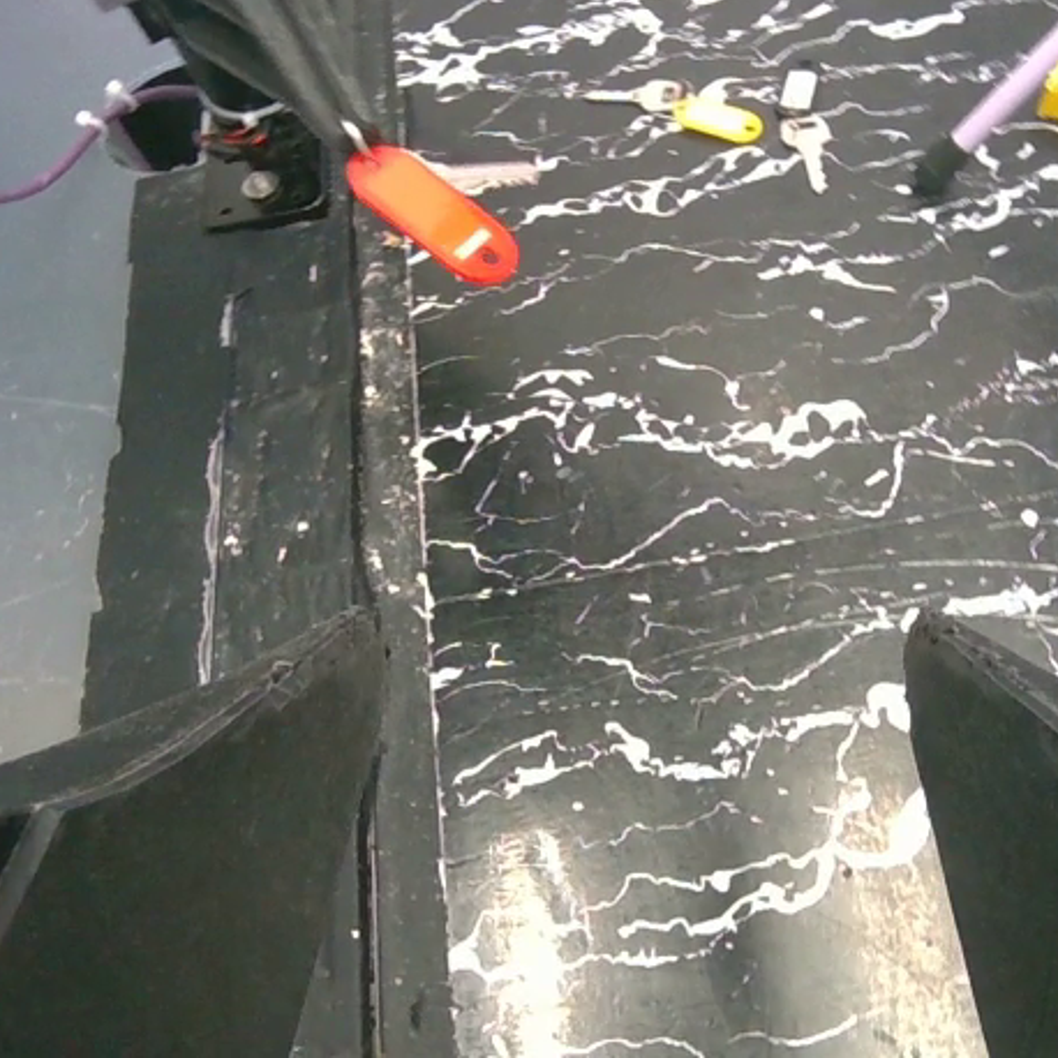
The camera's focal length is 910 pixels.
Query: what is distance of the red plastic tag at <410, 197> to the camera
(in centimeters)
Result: Somewhere near 23 centimeters.
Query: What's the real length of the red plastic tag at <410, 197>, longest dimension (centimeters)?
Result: 5 centimeters, roughly.
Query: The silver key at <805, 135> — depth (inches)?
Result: Maybe 19 inches.
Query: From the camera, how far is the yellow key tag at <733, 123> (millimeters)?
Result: About 488 millimeters from the camera.
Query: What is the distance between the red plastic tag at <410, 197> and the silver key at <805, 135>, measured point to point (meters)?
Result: Estimated: 0.31 meters.
